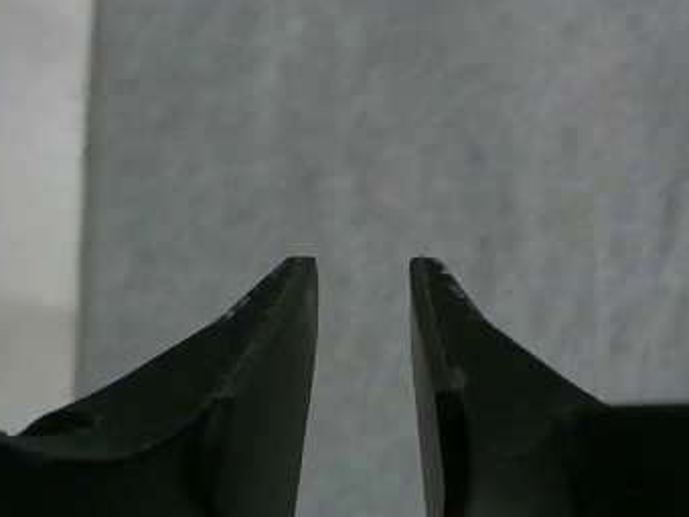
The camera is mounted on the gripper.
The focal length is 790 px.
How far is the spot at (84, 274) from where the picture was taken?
About 20.9 centimeters from the camera.
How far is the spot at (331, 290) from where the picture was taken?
About 24.9 centimeters from the camera.
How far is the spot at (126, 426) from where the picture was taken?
About 7.5 centimeters from the camera.
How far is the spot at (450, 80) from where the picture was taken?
About 27.3 centimeters from the camera.
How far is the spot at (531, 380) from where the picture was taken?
About 8.7 centimeters from the camera.
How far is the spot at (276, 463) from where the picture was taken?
About 11.3 centimeters from the camera.
